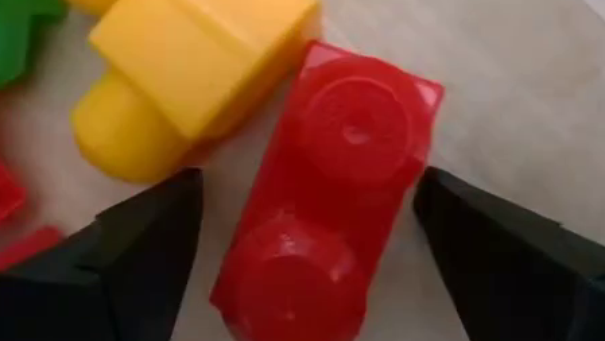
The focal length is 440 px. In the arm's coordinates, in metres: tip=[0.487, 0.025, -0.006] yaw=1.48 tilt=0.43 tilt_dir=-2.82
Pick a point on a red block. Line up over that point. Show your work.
Red block: at (287, 267)
Where the gripper would land: (316, 182)
Gap right in the image: about -0.002 m
Gap up in the image: about -0.008 m
Image right, in the arm's axes = (cos(yaw), sin(yaw)) = (cos(1.48), sin(1.48)) = (0.091, 0.996)
Image up, in the arm's axes = (-sin(yaw), cos(yaw)) = (-0.996, 0.091)
Move = gap right * image right + gap up * image up = -0.002 * (0.091, 0.996) + (-0.008) * (-0.996, 0.091) = (0.008, -0.003) m
Target = tip + move = (0.487, 0.025) + (0.008, -0.003) = (0.495, 0.022) m
Length of the move = sqrt(0.008^2 + (-0.003)^2) = 0.009 m
Lined up before moving (within 0.02 m)? 0.009 < 0.02, so yes
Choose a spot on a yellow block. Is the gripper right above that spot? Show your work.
Yellow block: at (201, 46)
Where the gripper would land: (316, 182)
Gap right in the image: about -0.019 m
Gap up in the image: about 0.029 m
Image right, in the arm's axes = (cos(yaw), sin(yaw)) = (cos(1.48), sin(1.48)) = (0.091, 0.996)
Image up, in the arm's axes = (-sin(yaw), cos(yaw)) = (-0.996, 0.091)
Move = gap right * image right + gap up * image up = -0.019 * (0.091, 0.996) + 0.029 * (-0.996, 0.091) = (-0.031, -0.016) m
Target = tip + move = (0.487, 0.025) + (-0.031, -0.016) = (0.456, 0.009) m
Length of the move = sqrt((-0.031)^2 + (-0.016)^2) = 0.035 m
Lined up (within 0.02 m)? 0.035 >= 0.02, so no
